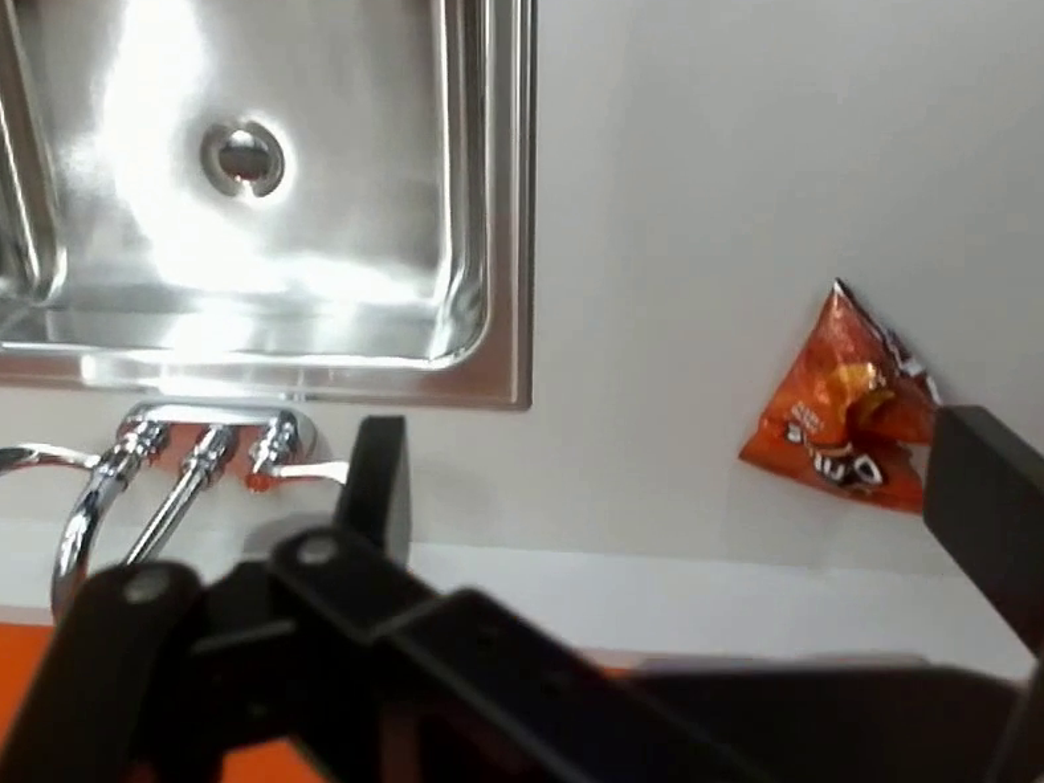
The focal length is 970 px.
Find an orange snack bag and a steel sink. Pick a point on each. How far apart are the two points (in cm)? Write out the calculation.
Orange snack bag: at (841, 410), depth ≈ 61.9 cm
Steel sink: at (512, 206), depth ≈ 64.5 cm
Offset across the image ≈ 25.0 cm
Depth offset = 64.5 - 61.9 = 2.6 cm
Distance = sqrt(offset across the image^2 + depth offset^2) = sqrt(25.0^2 + 2.6^2) = 25.1 cm
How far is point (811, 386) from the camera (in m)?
0.64
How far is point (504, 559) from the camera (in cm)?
75.8
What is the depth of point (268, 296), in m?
0.78
